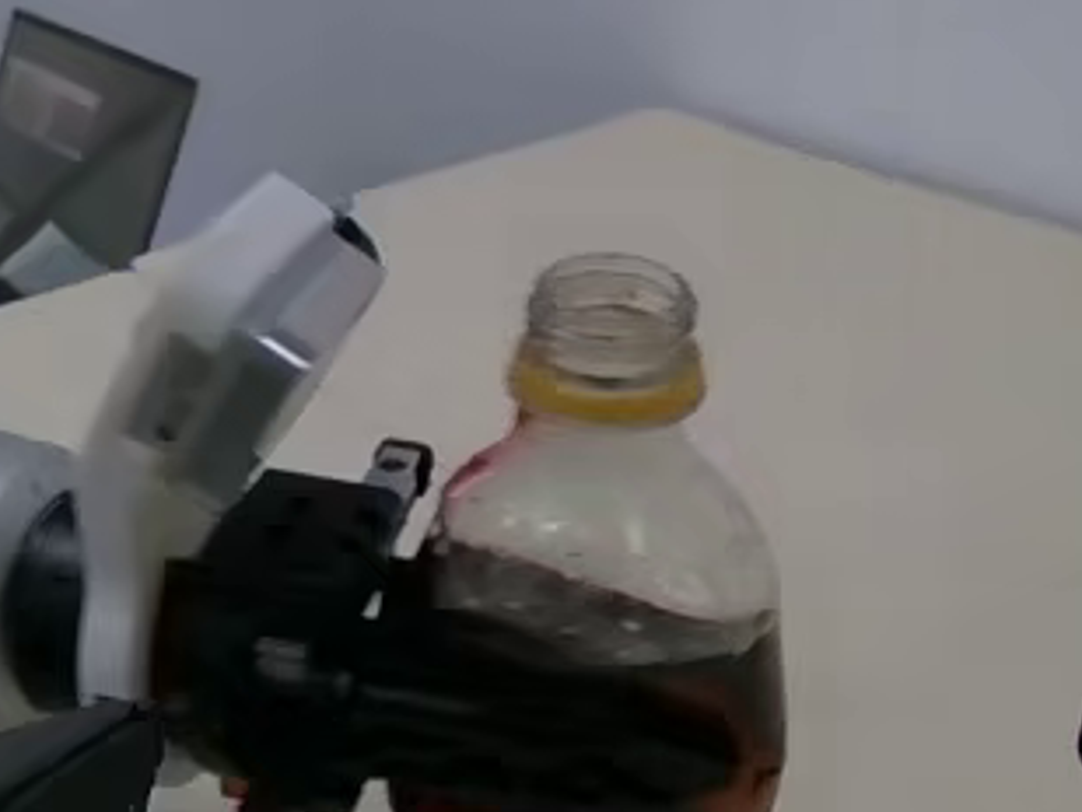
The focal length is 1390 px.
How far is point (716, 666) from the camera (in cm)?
23.7
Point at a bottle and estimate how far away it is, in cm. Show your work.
Pixel: (590, 537)
Opposite edges: (467, 614), (780, 652)
Apparent span = √((780 - 467)² + (652 - 614)²) = 315 px
True span ≈ 5.6 cm
Depth = focal length × true span / apparent span = 1390 × 5.6 / 315 = 24.7 cm
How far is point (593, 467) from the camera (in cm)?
22.8
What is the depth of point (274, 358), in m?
0.21
